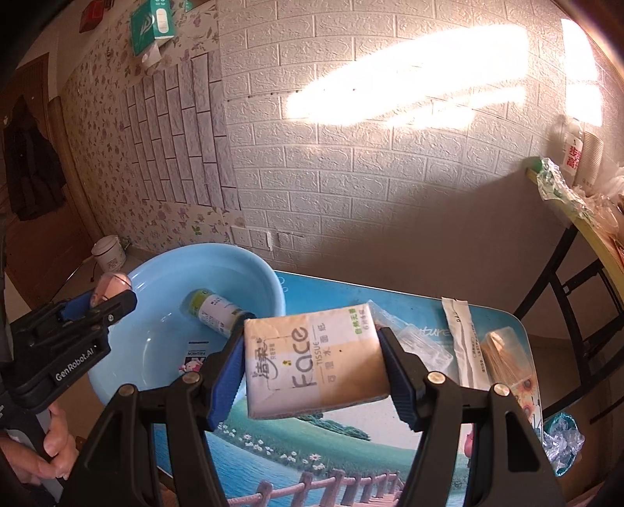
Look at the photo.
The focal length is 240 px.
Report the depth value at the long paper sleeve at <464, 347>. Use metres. 0.27
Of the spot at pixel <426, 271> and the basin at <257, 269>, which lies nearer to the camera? basin at <257, 269>
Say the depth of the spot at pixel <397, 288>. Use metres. 0.83
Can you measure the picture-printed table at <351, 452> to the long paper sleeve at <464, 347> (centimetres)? 20
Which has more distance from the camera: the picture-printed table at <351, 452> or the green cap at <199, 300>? green cap
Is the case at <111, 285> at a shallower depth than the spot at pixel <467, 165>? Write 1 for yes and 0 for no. 1
